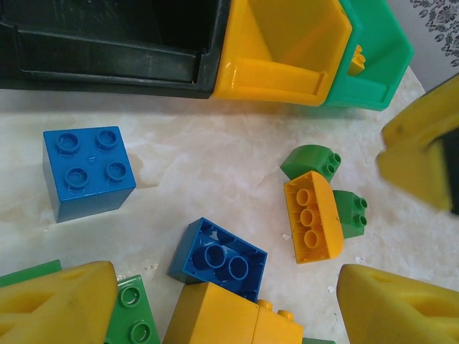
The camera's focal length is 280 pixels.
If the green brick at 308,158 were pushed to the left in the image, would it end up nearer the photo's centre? Yes.
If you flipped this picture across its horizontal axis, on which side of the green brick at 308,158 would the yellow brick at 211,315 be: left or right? Left.
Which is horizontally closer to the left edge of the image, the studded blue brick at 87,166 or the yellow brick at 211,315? The studded blue brick.
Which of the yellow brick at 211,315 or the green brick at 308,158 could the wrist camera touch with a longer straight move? The green brick.
